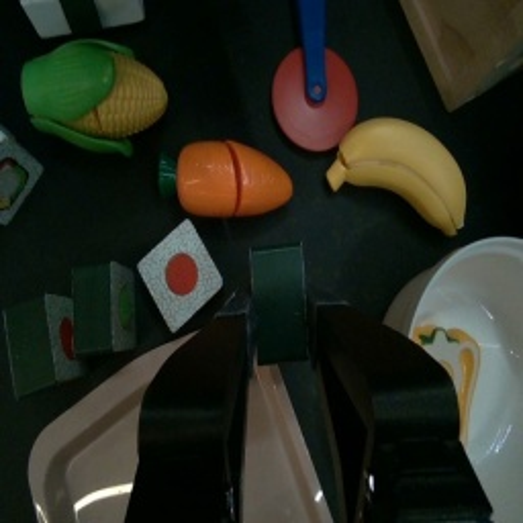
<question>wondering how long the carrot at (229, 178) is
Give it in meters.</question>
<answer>I'd put the carrot at (229, 178) at 0.062 m.</answer>
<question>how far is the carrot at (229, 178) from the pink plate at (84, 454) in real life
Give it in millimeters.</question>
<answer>They're about 140 mm apart.</answer>
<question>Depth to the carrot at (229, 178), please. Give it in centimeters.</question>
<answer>The carrot at (229, 178) sits about 17.2 cm away.</answer>
